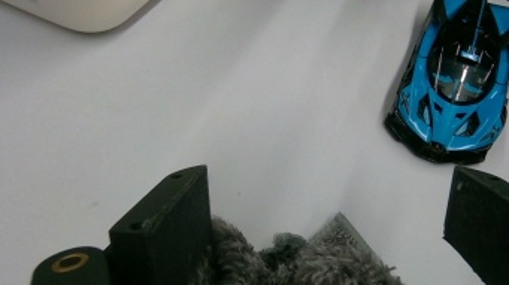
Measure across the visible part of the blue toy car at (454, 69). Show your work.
True size ≈ 6.5 cm
Edge pixels: (412, 52), (506, 90)
Apparent size = √((506 - 412)² + (90 - 52)²) = 101 px
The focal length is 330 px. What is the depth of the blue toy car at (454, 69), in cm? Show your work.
Distance from the camera = focal length × true size / apparent size = 330 × 6.5 / 101 = 21.2 cm
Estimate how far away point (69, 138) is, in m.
0.202
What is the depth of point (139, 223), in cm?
6.6
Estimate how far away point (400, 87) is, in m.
0.216
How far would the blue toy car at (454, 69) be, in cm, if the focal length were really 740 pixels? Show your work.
Distance from the camera = focal length × true size / apparent size = 740 × 6.5 / 101 = 47.6 cm
